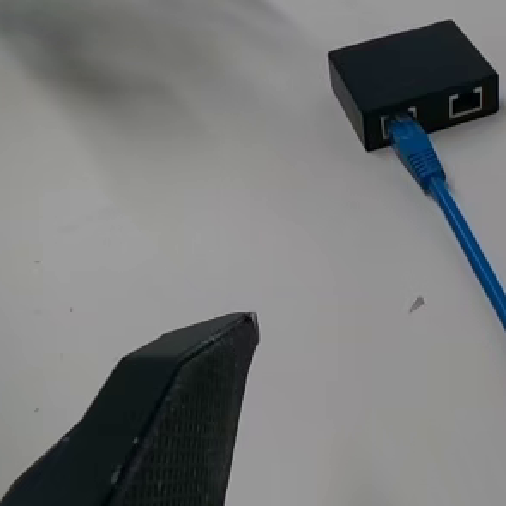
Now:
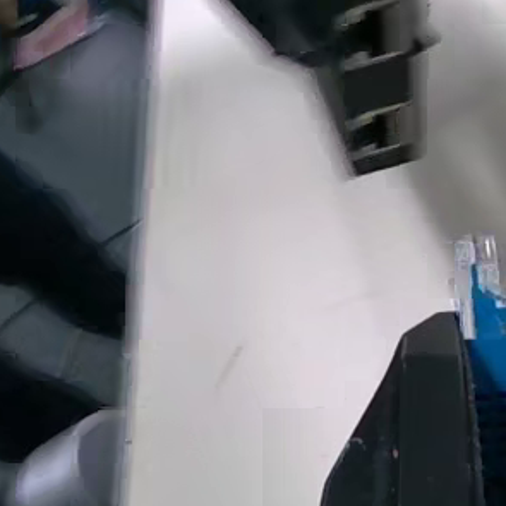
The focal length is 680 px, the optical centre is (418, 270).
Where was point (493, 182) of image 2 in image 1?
[254, 122]
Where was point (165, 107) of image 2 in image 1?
out of view
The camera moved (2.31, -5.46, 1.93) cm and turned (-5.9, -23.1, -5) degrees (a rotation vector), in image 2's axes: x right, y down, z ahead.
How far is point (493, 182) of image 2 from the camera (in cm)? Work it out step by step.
Same point in image 1: (254, 122)
Lens distortion: small
With the camera's turn undone = (254, 122) rotated by (5.9, 23.1, 5) degrees = (549, 46)
Disparity in y = 46 - 182 = -136 px
Pixels from centre = 46 - 270 = -224 px
Depth = (focal length * move down - pixels from centre * move ahead) / disparity = (680 * (-5.46) - (-224) * 1.93) / (-136) = (-3712.8 - (-432.32)) / (-136) = -3280.48 / (-136) = 24.1 cm
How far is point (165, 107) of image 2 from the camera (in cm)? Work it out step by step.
Same point in image 1: out of view, so can't triangulate
Estimated depth ~ 34.0 cm
